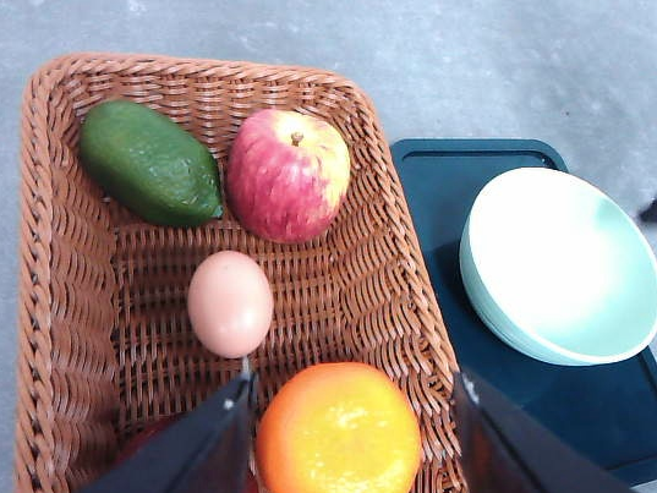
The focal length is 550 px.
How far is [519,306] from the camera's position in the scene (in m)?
0.389

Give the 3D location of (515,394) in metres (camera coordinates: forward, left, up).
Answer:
(0.357, -0.122, -0.097)

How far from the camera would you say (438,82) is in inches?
19.21

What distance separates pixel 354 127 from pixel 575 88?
295mm

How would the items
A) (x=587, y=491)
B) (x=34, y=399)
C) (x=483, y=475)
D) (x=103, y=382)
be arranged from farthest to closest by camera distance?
(x=103, y=382) → (x=34, y=399) → (x=483, y=475) → (x=587, y=491)

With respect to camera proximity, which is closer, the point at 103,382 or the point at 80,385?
the point at 80,385

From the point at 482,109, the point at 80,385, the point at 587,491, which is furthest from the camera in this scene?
the point at 482,109

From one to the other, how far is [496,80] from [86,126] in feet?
1.189

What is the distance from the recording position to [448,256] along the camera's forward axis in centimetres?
39.8

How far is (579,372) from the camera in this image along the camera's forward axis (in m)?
0.379

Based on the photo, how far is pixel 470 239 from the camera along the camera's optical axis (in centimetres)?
33.4

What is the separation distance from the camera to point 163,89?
33.8cm

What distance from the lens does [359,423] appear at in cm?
24.9

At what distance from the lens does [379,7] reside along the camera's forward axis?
0.516 metres

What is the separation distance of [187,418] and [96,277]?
21.9cm

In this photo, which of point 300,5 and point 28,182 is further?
point 300,5

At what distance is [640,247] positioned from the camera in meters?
0.373

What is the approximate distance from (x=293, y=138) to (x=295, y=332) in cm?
11.3

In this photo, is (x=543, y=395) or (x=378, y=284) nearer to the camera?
(x=378, y=284)

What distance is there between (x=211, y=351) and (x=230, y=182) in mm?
95

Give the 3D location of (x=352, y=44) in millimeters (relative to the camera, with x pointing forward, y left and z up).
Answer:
(482, -21, 174)

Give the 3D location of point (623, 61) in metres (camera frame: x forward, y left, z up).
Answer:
(0.583, -0.315, 0.198)

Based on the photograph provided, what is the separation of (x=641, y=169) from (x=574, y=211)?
0.164m
